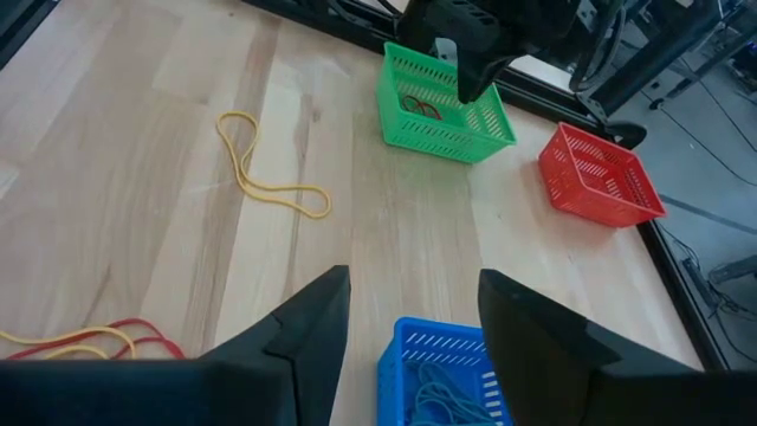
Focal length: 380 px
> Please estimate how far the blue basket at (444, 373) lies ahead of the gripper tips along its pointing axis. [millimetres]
138 millimetres
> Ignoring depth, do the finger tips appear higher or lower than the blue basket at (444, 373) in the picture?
higher
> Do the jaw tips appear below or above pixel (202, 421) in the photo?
above
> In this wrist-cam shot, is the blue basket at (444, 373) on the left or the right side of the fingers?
right
